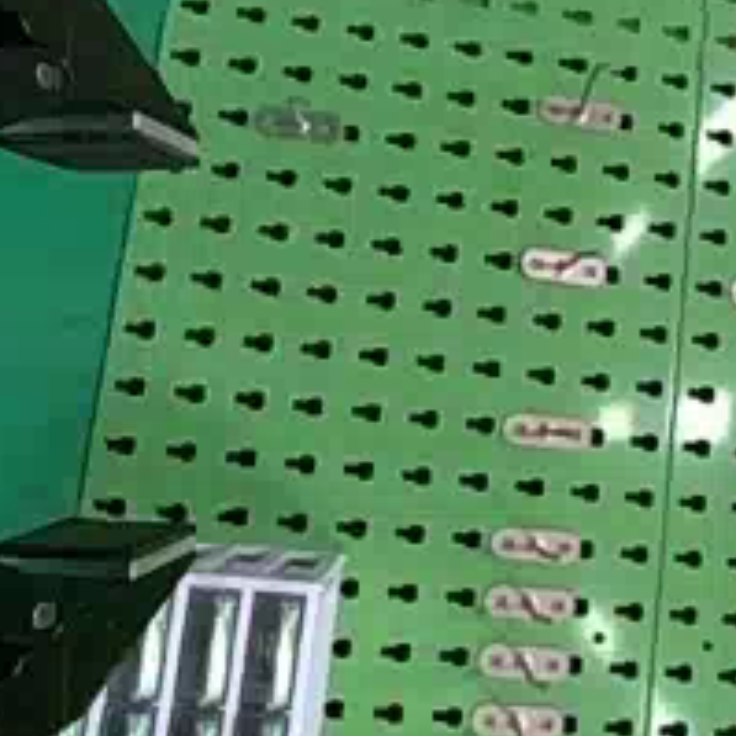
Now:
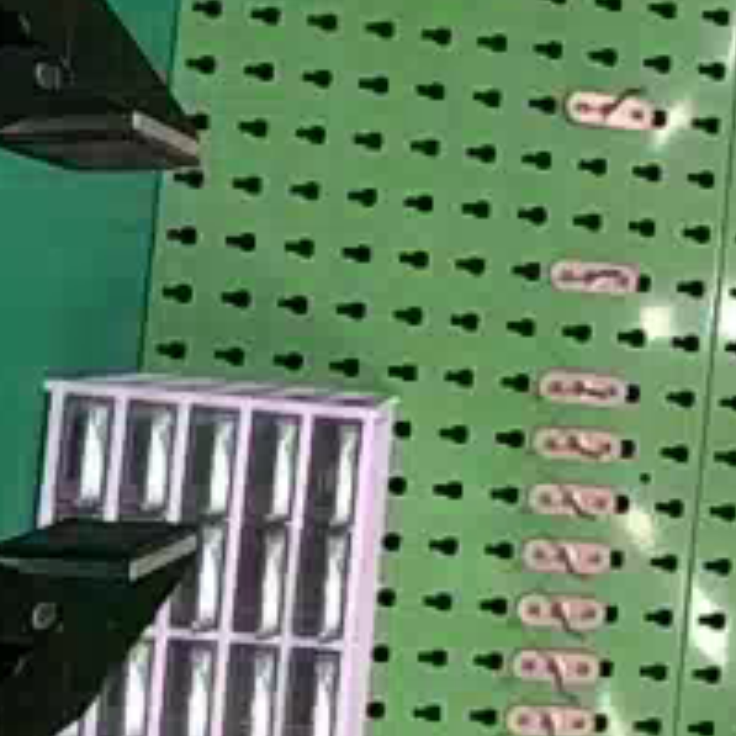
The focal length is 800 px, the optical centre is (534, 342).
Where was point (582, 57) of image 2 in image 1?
[538, 215]
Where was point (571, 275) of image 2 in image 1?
[525, 429]
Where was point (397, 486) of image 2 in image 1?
[342, 649]
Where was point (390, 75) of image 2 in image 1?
[346, 230]
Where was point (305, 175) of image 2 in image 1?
[258, 327]
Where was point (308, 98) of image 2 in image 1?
[264, 250]
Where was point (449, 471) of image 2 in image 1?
[396, 633]
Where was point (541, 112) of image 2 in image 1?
[497, 268]
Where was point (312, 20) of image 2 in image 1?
[270, 175]
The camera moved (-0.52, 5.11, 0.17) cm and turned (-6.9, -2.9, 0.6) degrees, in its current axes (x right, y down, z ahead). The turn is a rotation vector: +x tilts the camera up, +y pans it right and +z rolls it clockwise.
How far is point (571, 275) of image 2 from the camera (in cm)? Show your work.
Same point in image 1: (525, 429)
Lens distortion: small
Corrected for the turn = (525, 429) rotated by (6.9, 2.9, -0.6) degrees = (566, 332)
Shift in y = 332 - 275 = 57 px
Pixels from centre = 332 - 342 = -10 px
Depth = (focal length * move down - pixels from centre * move ahead) / shift = (800 * 5.11 - (-10) * 0.17) / 57 = (4088 - (-1.7)) / 57 = 4089.7 / 57 = 71.7 cm
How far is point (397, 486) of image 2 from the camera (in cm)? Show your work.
Same point in image 1: (342, 649)
Lens distortion: small
Corrected for the turn = (342, 649) rotated by (6.9, 2.9, -0.6) degrees = (393, 542)
Shift in y = 542 - 486 = 56 px
Pixels from centre = 542 - 342 = 200 px
Depth = (focal length * move down - pixels from centre * move ahead) / shift = (800 * 5.11 - 200 * 0.17) / 56 = (4088 - 34) / 56 = 4054 / 56 = 72.4 cm
